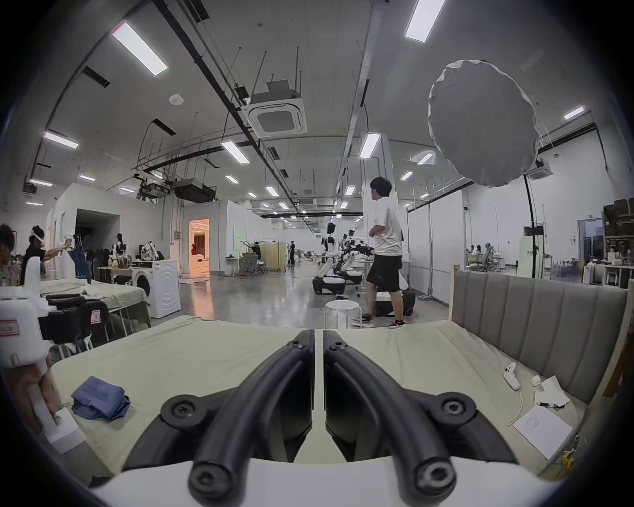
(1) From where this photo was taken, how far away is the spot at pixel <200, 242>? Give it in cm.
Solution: Roughly 731.4 centimetres from the viewpoint.
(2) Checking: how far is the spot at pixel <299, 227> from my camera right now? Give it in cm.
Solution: 867.3 centimetres, roughly.
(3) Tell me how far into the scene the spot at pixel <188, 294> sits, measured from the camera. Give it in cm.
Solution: Looks like 371.3 centimetres.
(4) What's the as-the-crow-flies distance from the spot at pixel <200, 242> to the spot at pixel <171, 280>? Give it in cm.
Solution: It's about 574.9 centimetres.
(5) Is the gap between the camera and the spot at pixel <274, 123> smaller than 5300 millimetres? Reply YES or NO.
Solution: YES
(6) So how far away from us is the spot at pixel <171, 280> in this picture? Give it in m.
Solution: It's 2.393 metres away.
